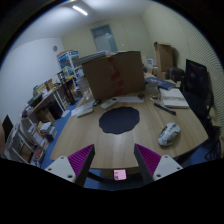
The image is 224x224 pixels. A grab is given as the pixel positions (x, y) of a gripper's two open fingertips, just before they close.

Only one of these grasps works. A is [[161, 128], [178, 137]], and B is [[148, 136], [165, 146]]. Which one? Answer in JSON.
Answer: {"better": "A", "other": "slips"}

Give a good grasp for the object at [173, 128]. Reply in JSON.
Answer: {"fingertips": [[160, 129], [176, 140]]}

